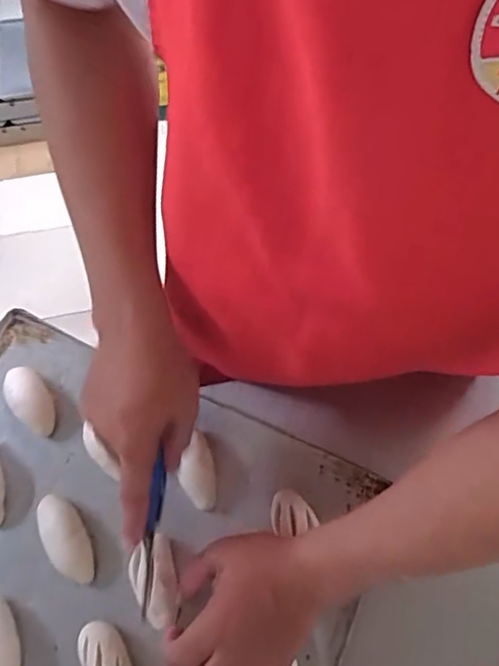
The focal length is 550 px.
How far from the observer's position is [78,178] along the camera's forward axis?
419mm

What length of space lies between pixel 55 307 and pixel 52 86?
1.295m

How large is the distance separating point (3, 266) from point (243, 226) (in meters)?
1.552

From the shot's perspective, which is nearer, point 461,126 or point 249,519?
point 461,126

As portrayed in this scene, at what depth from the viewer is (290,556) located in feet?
1.487

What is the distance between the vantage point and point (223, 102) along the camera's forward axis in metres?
0.246

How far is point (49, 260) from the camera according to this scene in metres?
1.681

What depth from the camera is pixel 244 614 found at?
1.443ft

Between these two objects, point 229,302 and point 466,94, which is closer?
point 466,94

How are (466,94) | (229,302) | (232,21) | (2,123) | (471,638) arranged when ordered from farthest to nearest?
1. (2,123)
2. (471,638)
3. (229,302)
4. (232,21)
5. (466,94)

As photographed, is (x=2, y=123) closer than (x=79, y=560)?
No

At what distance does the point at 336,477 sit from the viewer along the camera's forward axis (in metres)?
0.557

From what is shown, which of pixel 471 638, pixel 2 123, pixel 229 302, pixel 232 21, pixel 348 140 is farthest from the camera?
pixel 2 123

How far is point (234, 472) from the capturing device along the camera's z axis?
0.568 metres

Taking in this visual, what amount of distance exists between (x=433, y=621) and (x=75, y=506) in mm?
357

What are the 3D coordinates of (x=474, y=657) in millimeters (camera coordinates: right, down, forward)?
(204, 292, 507)

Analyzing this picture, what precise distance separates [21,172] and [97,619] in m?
1.564

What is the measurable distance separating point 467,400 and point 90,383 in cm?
38.3

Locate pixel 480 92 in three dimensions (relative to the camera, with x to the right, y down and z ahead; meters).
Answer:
(0.072, -0.075, 0.163)

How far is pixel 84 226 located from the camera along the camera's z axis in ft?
1.403

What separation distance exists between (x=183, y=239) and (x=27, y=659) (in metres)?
0.396

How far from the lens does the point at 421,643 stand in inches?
20.85

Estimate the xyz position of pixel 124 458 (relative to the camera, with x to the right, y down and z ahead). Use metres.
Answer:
(-0.091, 0.092, 0.421)
